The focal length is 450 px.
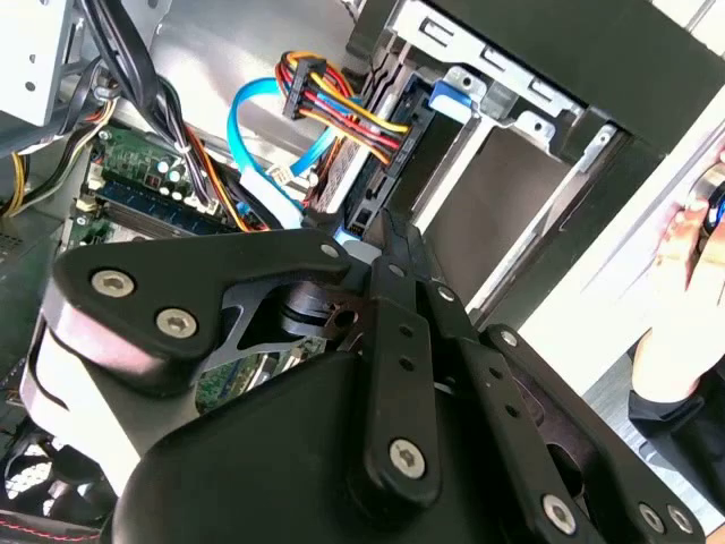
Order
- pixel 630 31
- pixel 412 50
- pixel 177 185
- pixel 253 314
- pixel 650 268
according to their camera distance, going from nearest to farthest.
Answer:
pixel 253 314 → pixel 630 31 → pixel 412 50 → pixel 177 185 → pixel 650 268

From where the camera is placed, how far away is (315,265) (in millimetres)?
107

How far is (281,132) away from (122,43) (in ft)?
0.492

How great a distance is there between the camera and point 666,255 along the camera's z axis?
379mm

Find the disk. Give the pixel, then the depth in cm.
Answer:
(428, 150), 19.1 cm

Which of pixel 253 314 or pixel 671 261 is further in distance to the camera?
pixel 671 261

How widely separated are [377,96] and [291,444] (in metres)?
0.194

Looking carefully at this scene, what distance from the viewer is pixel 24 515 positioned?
0.298 m

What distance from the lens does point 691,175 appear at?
0.367 metres

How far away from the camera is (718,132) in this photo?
350mm

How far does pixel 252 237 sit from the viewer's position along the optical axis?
0.103 m

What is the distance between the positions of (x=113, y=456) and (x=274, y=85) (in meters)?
0.158

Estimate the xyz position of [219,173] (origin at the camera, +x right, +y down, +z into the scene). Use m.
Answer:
(-0.088, -0.059, 0.278)

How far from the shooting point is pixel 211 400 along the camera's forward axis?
1.434ft

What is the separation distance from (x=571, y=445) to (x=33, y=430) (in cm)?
40.3

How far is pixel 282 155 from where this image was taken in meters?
0.340

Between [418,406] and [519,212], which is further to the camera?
[519,212]

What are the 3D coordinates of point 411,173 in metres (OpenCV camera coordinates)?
(0.022, -0.042, 0.196)
